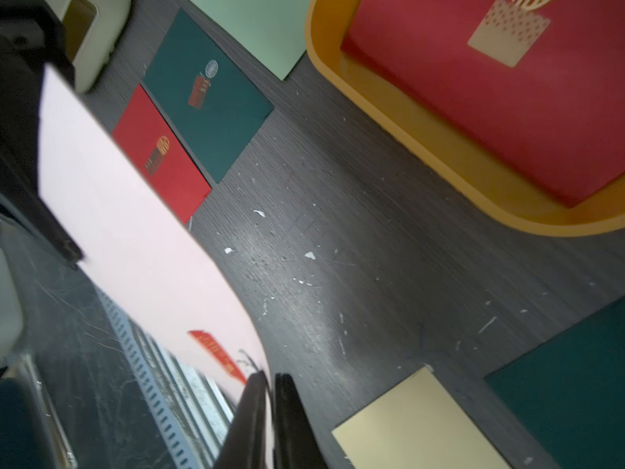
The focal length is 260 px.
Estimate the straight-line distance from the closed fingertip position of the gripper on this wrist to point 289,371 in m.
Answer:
0.211

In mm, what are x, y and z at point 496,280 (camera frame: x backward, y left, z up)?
(-226, -141, -34)

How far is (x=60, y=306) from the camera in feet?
1.468

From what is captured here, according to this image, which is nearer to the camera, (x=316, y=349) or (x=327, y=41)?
(x=327, y=41)

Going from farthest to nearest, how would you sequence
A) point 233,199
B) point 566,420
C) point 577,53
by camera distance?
1. point 233,199
2. point 566,420
3. point 577,53

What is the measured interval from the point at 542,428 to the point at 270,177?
11.84 inches

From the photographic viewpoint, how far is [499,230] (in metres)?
0.226

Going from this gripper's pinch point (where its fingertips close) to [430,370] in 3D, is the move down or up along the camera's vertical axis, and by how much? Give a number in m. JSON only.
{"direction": "down", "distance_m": 0.057}

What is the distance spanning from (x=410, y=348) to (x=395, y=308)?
33 mm

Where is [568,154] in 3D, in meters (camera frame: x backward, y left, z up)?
(-0.199, -0.168, 0.049)

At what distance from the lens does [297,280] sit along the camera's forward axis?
0.284 m

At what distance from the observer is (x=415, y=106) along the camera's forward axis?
245 millimetres

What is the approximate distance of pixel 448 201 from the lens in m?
0.238

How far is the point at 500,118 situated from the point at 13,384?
819 millimetres

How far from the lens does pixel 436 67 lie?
0.751 feet

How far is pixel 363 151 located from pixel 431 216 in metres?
0.084

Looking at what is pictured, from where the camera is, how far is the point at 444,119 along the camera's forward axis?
0.238m

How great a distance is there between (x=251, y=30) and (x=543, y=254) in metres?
0.354

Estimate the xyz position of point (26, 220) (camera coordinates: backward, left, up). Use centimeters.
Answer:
(-8.9, 11.2, 0.5)

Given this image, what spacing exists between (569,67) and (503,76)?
0.106ft

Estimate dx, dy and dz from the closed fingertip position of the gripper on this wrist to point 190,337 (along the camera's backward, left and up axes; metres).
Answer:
(-0.010, 0.039, 0.011)

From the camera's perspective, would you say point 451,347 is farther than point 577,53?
Yes

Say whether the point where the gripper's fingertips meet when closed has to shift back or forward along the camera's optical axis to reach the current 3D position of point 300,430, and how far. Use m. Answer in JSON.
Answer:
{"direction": "back", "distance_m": 0.025}

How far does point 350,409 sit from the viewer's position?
0.262 metres

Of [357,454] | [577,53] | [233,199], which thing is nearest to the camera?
[577,53]

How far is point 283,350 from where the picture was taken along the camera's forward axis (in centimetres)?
28.9

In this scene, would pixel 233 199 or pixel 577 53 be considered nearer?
pixel 577 53
